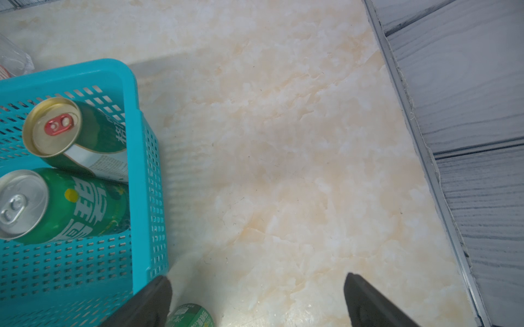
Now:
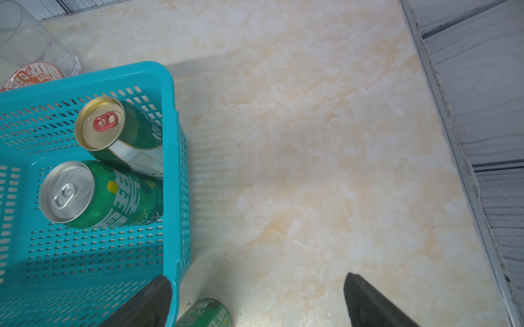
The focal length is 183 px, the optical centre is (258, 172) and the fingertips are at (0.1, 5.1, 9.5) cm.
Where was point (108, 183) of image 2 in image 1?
[66, 191]
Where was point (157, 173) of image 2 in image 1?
[125, 178]
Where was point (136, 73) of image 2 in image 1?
[93, 72]
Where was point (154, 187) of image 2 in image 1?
[123, 193]
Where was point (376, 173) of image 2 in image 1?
[347, 165]
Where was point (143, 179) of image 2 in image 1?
[109, 186]
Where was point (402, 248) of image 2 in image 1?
[375, 235]
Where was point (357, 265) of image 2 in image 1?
[333, 255]
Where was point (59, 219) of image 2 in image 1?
[8, 235]
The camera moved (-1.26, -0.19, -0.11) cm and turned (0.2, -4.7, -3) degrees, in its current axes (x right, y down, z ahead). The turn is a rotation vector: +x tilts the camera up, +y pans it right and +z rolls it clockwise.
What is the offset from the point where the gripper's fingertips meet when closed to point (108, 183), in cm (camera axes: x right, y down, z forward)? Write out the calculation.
Match in image 1: (66, 191)
Lens distortion: small
Corrected for the turn = (66, 191) rotated by (-0.2, 4.7, 3) degrees = (94, 181)
Parallax in x = 94 - 108 = -14 px
Pixels from centre = 94 - 258 = -164 px
Depth = (focal length * move right - pixels from centre * move ahead) / parallax = (183 * (-1.26) - (-164) * (-0.11)) / (-14) = (-230.58 - 18.04) / (-14) = -248.62 / (-14) = 17.8 cm
Right of the camera ≈ -14.6 cm
Down from the camera ≈ 0.9 cm
From the fingertips = (right, down, depth) - fingertips = (-14.6, 0.9, 17.8) - (0.1, 5.1, 9.5) = (-14.7, -4.2, 8.3) cm
Between the fingers? no
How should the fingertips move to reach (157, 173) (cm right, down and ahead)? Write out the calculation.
Match in image 1: (125, 178)
Lens distortion: small
Corrected for the turn = (125, 178) rotated by (-0.2, 4.7, 3) degrees = (147, 172)
Parallax in x = 147 - 157 = -10 px
Pixels from centre = 147 - 258 = -111 px
Depth = (focal length * move right - pixels from centre * move ahead) / parallax = (183 * (-1.26) - (-111) * (-0.11)) / (-10) = (-230.58 - 12.21) / (-10) = -242.79 / (-10) = 24.3 cm
Right of the camera = (x - centre x) * depth / focal length = (157 - 258) * 24.3 / 183 = -13.4 cm
Down from the camera = (y - centre y) * depth / focal length = (173 - 172) * 24.3 / 183 = 0.1 cm
From the fingertips = (right, down, depth) - fingertips = (-13.4, 0.1, 24.3) - (0.1, 5.1, 9.5) = (-13.5, -5.0, 14.8) cm
Between the fingers? no
